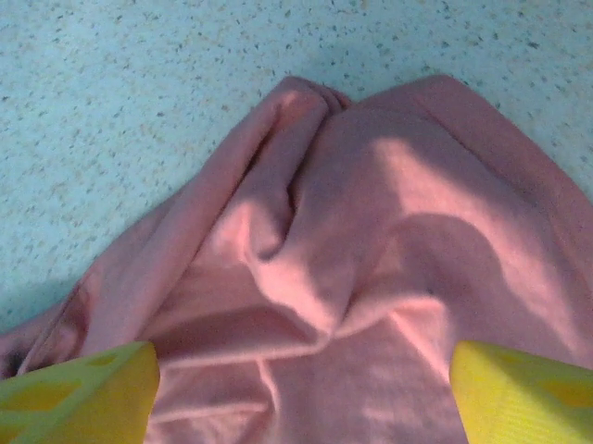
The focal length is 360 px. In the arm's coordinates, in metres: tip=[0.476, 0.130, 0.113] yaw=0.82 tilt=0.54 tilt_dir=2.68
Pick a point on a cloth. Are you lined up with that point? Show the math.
Cloth: pixel (306, 287)
Where the gripper would land: (330, 309)
Offset right in the image ≈ -0.011 m
Offset up in the image ≈ 0.010 m
Image right, in the arm's axes = (cos(yaw), sin(yaw)) = (cos(0.82), sin(0.82)) = (0.682, 0.731)
Image up, in the arm's axes = (-sin(yaw), cos(yaw)) = (-0.731, 0.682)
Move = offset right × image right + offset up × image up = -0.011 × (0.682, 0.731) + 0.010 × (-0.731, 0.682) = (-0.015, -0.001) m
New position = tip + move = (0.476, 0.130) + (-0.015, -0.001) = (0.461, 0.129) m
Distance to move = √((-0.015)² + (-0.001)²) = 0.015 m
Lined up (within 0.02 m)? 0.015 < 0.02, so yes
